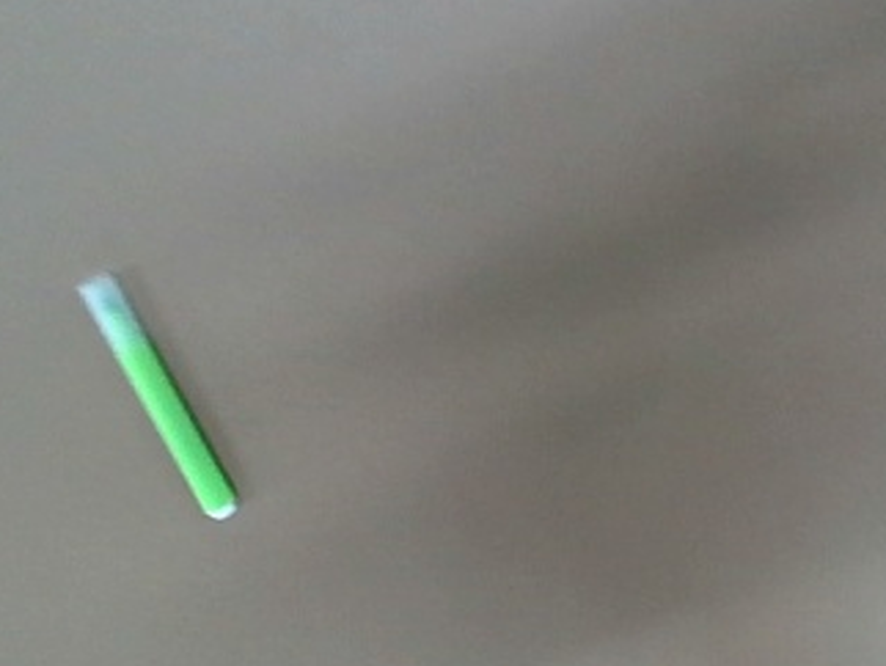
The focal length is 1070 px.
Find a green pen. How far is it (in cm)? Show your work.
Pixel: (147, 375)
Edges: (93, 279), (228, 516)
Size in the image = sqrt((228 - 93)^2 + (516 - 279)^2) = 273 px
True size ≈ 13.4 cm
Depth = focal length * true size / size in the image = 1070 * 13.4 / 273 = 52.5 cm
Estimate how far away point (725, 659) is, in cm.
59.4
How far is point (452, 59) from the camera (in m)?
0.458
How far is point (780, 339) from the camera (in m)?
0.518
